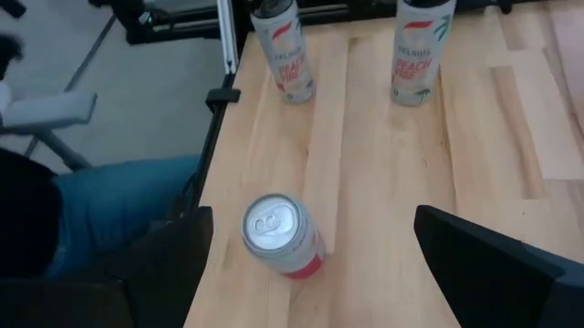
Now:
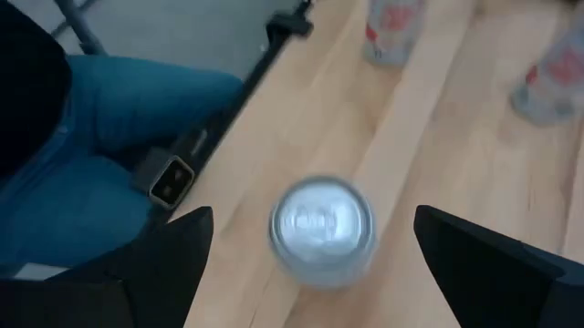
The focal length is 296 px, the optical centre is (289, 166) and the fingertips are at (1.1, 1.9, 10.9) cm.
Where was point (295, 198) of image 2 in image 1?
[252, 214]
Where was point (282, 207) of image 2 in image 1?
[246, 223]
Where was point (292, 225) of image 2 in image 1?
[255, 231]
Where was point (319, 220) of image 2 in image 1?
[270, 222]
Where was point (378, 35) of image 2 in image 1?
[284, 85]
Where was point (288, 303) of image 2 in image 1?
[287, 296]
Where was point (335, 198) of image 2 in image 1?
[276, 205]
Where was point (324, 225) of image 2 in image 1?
[273, 224]
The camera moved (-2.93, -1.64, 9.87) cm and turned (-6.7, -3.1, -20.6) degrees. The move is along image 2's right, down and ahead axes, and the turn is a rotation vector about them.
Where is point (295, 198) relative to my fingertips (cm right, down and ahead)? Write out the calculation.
Same point in image 1: (252, 214)
Lens distortion: small
With the camera's turn undone = (252, 214) rotated by (6.7, 3.1, 20.6) degrees = (260, 167)
Disparity in x = 260 - 295 = -35 px
Pixels from centre = 260 - 289 = -29 px
Depth = (focal length * move right - pixels from centre * move ahead) / disparity = (296 * (-2.93) - (-29) * 9.87) / (-35) = (-867.28 - (-286.23)) / (-35) = -581.05 / (-35) = 16.6 cm
Right of the camera = (x - centre x) * depth / focal length = (295 - 289) * 16.6 / 296 = 0.3 cm
Down from the camera = (y - centre y) * depth / focal length = (198 - 166) * 16.6 / 296 = 1.8 cm
From the fingertips = (right, down, depth) - fingertips = (0.3, 1.8, 16.6) - (1.1, 1.9, 10.9) = (-0.8, -0.1, 5.7) cm
Between the fingers? no
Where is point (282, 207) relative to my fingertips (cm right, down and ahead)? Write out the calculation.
Same point in image 1: (246, 223)
Lens distortion: small
With the camera's turn undone = (246, 223) rotated by (6.7, 3.1, 20.6) degrees = (252, 173)
Disparity in y = 173 - 207 = -34 px
Pixels from centre = 173 - 166 = 7 px
Depth = (focal length * move down - pixels from centre * move ahead) / disparity = (296 * (-1.64) - 7 * 9.87) / (-34) = (-485.44 - 69.09) / (-34) = -554.53 / (-34) = 16.3 cm
Right of the camera = (x - centre x) * depth / focal length = (282 - 289) * 16.3 / 296 = -0.4 cm
Down from the camera = (y - centre y) * depth / focal length = (207 - 166) * 16.3 / 296 = 2.3 cm
From the fingertips = (right, down, depth) - fingertips = (-0.4, 2.3, 16.3) - (1.1, 1.9, 10.9) = (-1.5, 0.4, 5.4) cm
Between the fingers? no
